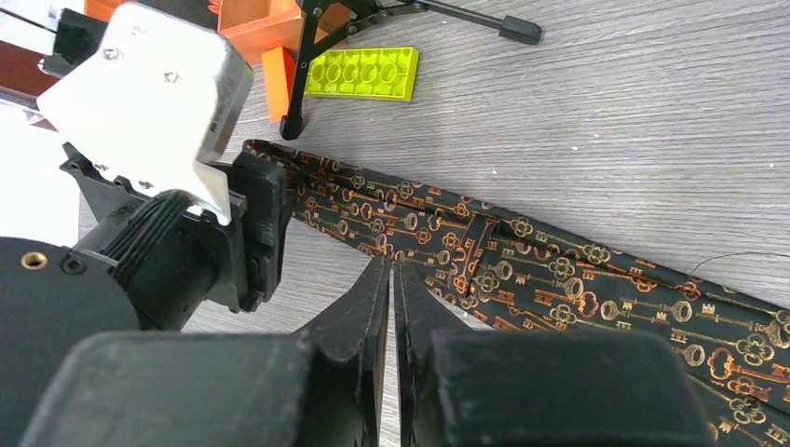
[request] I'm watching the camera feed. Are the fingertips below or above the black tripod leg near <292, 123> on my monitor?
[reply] In the image, the fingertips are below the black tripod leg near <292, 123>.
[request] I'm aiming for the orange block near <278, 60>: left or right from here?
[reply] Relative to the end effector, the orange block near <278, 60> falls on the left.
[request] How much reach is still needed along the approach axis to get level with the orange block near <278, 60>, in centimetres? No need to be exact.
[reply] Moving straight along its axis, the tool tip reaches the level of the orange block near <278, 60> after 21 cm.
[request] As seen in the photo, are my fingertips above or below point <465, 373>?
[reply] In the photo, the fingertips are above point <465, 373>.
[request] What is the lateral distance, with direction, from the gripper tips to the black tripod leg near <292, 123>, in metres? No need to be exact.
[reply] The left-right offset of the black tripod leg near <292, 123> with respect to the end effector is 0.08 m to the left.
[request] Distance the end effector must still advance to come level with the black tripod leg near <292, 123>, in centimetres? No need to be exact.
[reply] Along where the gripper points, the separation between its tips and the black tripod leg near <292, 123> is 17 cm.
